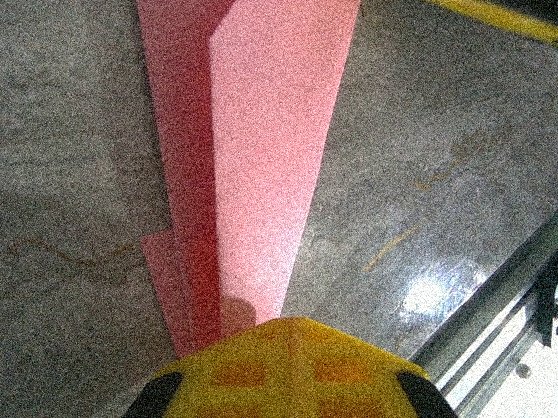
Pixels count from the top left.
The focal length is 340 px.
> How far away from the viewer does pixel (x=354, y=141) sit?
11.5 cm.
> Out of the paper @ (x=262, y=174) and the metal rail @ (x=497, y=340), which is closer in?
The paper.
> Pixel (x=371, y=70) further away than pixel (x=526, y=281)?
No.
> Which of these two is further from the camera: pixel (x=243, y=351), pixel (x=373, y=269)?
Pixel (x=373, y=269).
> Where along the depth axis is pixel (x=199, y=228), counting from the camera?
8.2 cm.
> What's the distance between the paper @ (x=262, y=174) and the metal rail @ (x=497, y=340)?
22.4 cm.
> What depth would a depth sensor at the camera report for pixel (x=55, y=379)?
7.8 cm.
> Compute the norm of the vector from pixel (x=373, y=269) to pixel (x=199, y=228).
7.9 cm.
